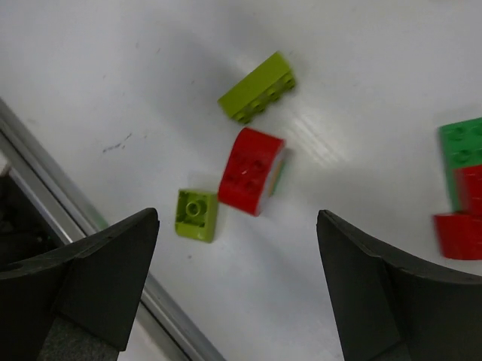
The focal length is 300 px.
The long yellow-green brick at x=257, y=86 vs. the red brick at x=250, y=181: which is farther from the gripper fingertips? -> The long yellow-green brick.
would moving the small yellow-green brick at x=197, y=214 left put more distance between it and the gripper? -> Yes.
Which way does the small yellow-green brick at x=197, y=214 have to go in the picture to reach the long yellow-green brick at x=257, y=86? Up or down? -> Up.
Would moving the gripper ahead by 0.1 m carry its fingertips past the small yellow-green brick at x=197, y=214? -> Yes.
